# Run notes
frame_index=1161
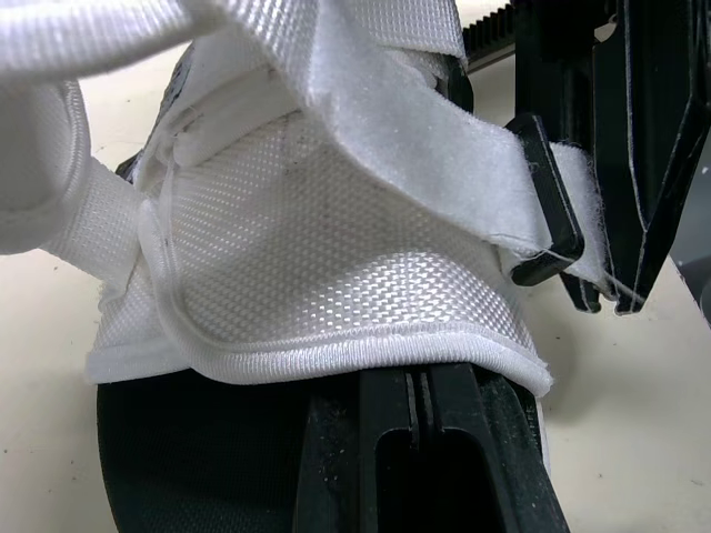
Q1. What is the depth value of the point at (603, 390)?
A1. 10.9 centimetres

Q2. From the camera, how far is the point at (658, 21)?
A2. 7.7 centimetres

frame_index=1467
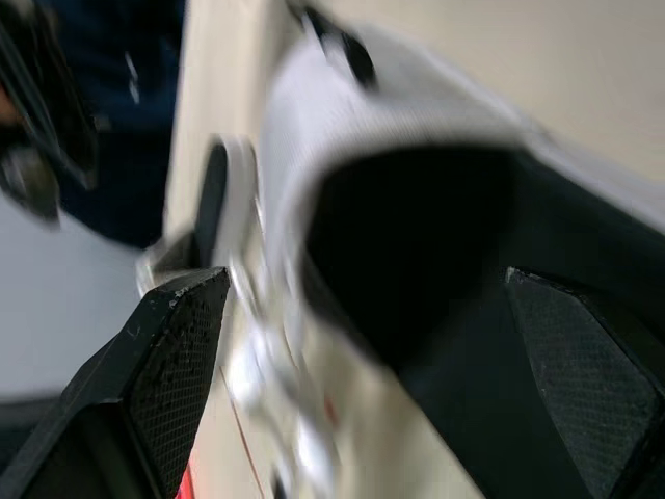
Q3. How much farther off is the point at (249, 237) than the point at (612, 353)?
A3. 27.9 centimetres

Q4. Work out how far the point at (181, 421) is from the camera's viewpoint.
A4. 7.1 centimetres

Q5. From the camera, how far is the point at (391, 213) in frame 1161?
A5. 7.0 centimetres

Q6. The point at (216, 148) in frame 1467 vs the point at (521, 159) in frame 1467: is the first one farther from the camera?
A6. Yes

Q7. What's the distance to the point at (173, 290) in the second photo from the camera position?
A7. 7.4 centimetres

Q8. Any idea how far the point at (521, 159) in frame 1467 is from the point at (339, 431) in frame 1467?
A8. 16.1 centimetres

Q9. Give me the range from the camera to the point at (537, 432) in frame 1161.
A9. 7.5 centimetres

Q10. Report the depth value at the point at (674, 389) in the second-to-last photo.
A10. 10.8 centimetres

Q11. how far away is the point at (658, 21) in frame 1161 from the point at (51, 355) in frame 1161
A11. 16.1 centimetres

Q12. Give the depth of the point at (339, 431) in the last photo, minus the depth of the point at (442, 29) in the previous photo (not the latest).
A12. 11.3 centimetres

